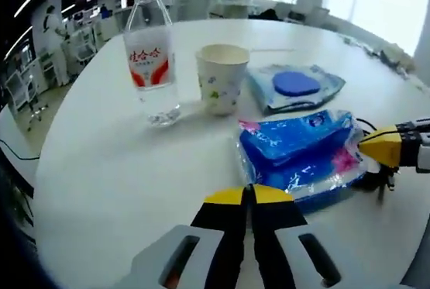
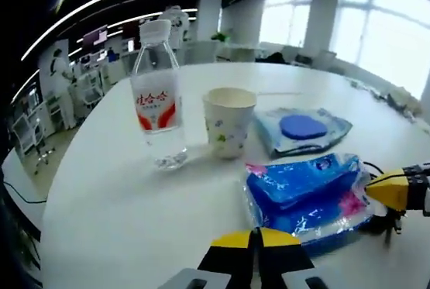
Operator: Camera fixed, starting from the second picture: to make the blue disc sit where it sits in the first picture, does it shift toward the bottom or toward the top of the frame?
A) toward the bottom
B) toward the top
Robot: B
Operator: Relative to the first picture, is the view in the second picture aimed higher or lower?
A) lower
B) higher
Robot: B
